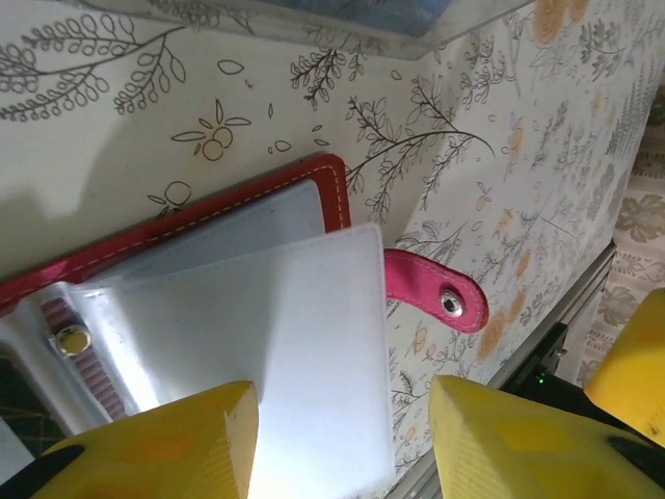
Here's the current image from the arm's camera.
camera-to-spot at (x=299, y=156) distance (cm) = 11.3
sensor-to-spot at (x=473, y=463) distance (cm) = 6.4
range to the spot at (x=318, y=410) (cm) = 11.2
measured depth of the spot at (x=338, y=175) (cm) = 12.0
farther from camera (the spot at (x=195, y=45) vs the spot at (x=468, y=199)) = spot at (x=468, y=199)
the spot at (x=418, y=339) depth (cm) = 20.2
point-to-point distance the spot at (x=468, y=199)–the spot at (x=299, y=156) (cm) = 11.0
